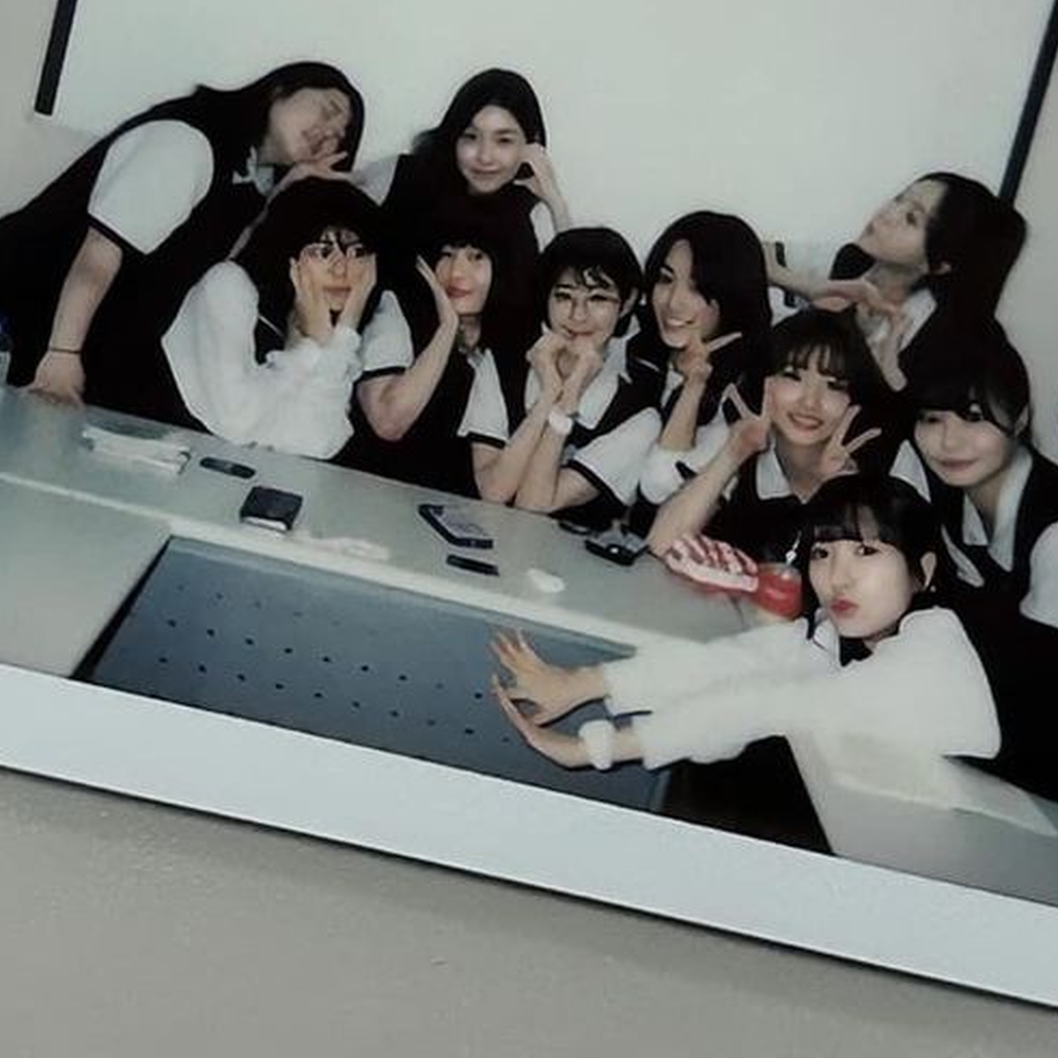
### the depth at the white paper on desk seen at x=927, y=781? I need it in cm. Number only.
289.9

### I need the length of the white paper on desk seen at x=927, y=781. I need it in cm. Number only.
27.0

